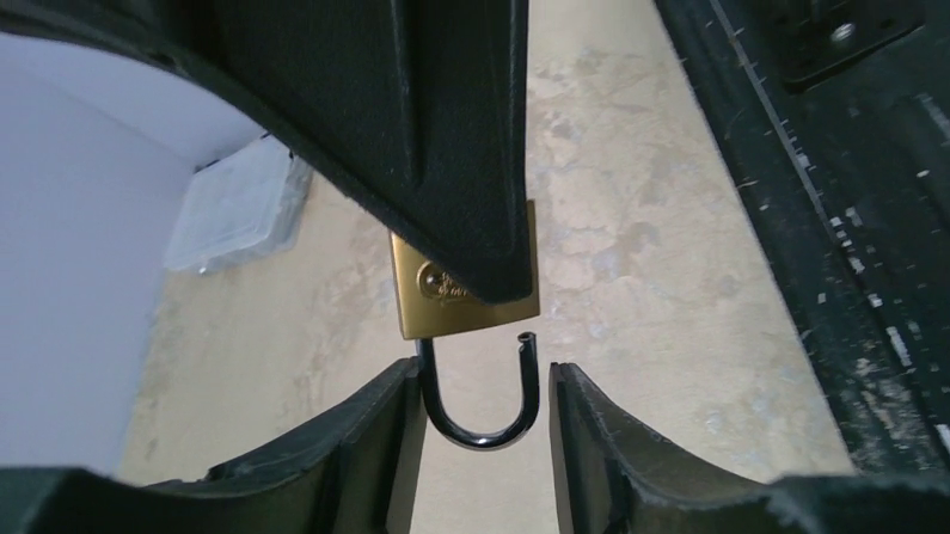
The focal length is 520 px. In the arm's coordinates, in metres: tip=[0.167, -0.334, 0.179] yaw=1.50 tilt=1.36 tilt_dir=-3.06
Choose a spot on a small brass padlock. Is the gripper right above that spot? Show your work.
Small brass padlock: pixel (441, 311)
Where the gripper would land: (486, 375)
Offset right in the image ≈ 0.009 m (measured in the arm's xy plane; from this camera angle, the point appears left of the landing spot)
Offset up in the image ≈ 0.007 m
Image right, in the arm's axes = (cos(yaw), sin(yaw)) = (cos(1.50), sin(1.50)) = (0.071, 0.997)
Image up, in the arm's axes = (-sin(yaw), cos(yaw)) = (-0.997, 0.071)
Move = offset right * image right + offset up * image up = 0.009 * (0.071, 0.997) + 0.007 * (-0.997, 0.071) = (-0.006, 0.009) m
New position = tip + move = (0.167, -0.334) + (-0.006, 0.009) = (0.161, -0.325) m
Length of the move = sqrt((-0.006)^2 + 0.009^2) = 0.011 m
Lined up (within 0.02 m)? 0.011 < 0.02, so yes
